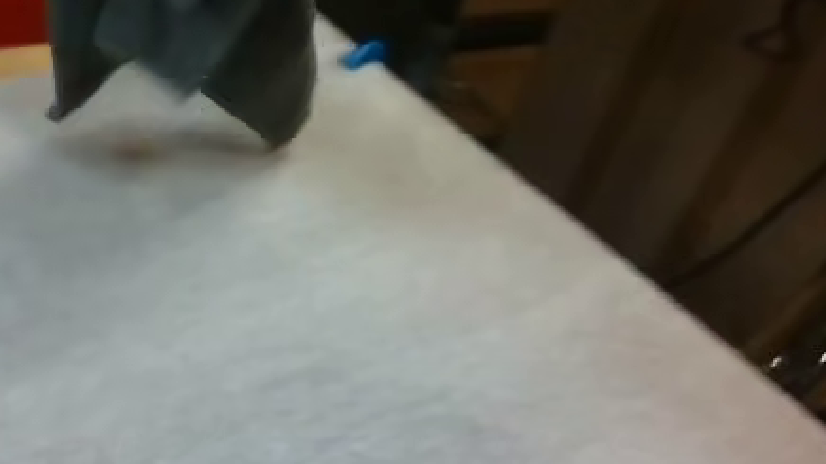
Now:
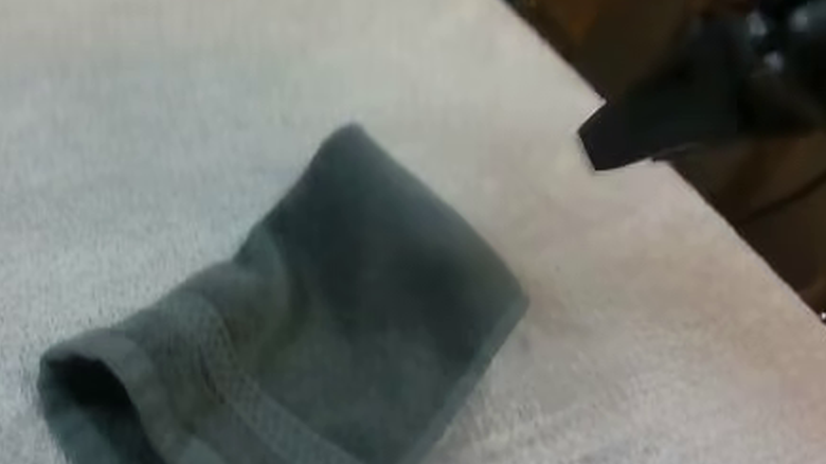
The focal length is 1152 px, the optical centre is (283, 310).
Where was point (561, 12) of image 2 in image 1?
[488, 93]
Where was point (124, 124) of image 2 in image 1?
[62, 255]
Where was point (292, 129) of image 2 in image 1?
[228, 241]
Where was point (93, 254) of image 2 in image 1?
[41, 387]
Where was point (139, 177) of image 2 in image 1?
[81, 305]
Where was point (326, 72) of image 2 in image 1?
[257, 183]
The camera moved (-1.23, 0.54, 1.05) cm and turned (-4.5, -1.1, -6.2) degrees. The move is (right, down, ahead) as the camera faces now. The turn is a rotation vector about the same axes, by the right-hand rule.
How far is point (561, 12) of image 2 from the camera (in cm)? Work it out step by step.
In image 1: (488, 93)
Lens distortion: small
Corrected for the turn = (488, 93) rotated by (4.5, 1.1, 6.2) degrees = (542, 22)
Parallax in x = 542 - 561 = -19 px
Pixels from centre = 542 - 283 = 259 px
Depth = (focal length × move right - pixels from centre × move ahead) / parallax = (1152 × (-1.23) - 259 × 1.05) / (-19) = (-1416.96 - 271.95) / (-19) = -1688.91 / (-19) = 88.9 cm
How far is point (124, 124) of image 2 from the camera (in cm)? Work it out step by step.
In image 1: (62, 255)
Lens distortion: small
Corrected for the turn = (62, 255) rotated by (4.5, 1.1, 6.2) degrees = (95, 142)
Parallax in x = 95 - 124 = -29 px
Pixels from centre = 95 - 283 = -188 px
Depth = (focal length × move right - pixels from centre × move ahead) / parallax = (1152 × (-1.23) - (-188) × 1.05) / (-29) = (-1416.96 - (-197.4)) / (-29) = -1219.56 / (-29) = 42.1 cm
